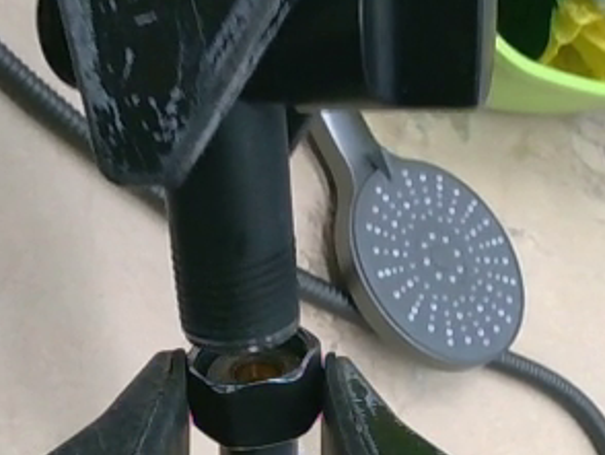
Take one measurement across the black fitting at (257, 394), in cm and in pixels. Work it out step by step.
Physical size ≈ 1.5 cm
Opposite edges: (250, 356), (267, 445)
Size in the image = √((267 − 250)² + (445 − 356)²) = 91 px
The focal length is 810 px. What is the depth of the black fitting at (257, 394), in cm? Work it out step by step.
Depth = focal length × physical size ÷ size in the image = 810 × 1.5 ÷ 91 = 13.4 cm
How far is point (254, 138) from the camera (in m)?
0.12
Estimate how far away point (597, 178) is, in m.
0.59
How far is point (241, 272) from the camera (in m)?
0.12
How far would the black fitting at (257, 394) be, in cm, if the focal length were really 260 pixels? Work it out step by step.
Depth = focal length × physical size ÷ size in the image = 260 × 1.5 ÷ 91 = 4.3 cm
